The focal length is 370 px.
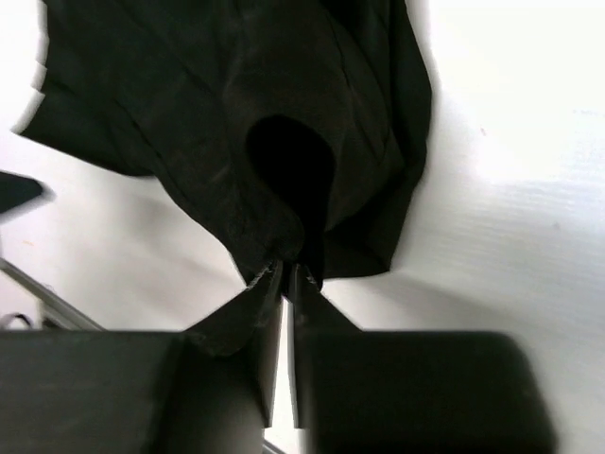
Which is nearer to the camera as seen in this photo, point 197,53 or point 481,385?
point 481,385

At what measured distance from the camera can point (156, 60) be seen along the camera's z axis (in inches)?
11.73

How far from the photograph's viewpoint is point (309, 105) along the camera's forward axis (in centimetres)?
15.1

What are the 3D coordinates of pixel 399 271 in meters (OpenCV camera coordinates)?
(0.059, 0.024, 0.226)

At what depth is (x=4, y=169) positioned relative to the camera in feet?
1.828

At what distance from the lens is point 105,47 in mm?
317

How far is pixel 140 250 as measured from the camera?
1.269ft

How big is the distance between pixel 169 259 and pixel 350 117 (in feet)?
0.858

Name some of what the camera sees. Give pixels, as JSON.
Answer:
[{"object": "clothing", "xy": [227, 104]}]

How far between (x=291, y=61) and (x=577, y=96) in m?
0.127

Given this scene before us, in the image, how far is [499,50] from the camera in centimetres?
17.5

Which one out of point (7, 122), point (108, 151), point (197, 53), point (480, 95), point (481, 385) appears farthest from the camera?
point (7, 122)

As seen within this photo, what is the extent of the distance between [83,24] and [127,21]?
0.172 ft

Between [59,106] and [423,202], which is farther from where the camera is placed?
[59,106]

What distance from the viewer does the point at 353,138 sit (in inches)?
6.48

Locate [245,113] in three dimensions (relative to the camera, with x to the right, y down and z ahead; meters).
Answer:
(-0.025, -0.052, 0.160)

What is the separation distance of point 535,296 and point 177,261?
29.2 centimetres

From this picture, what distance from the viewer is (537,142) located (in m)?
0.174
